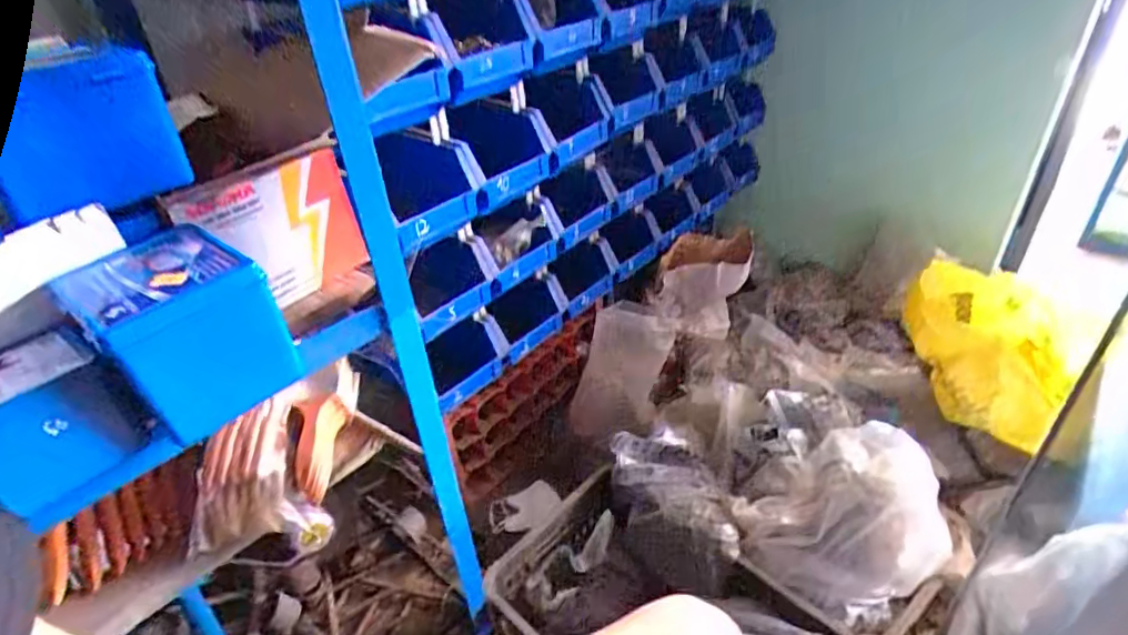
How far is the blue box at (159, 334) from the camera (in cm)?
41.7
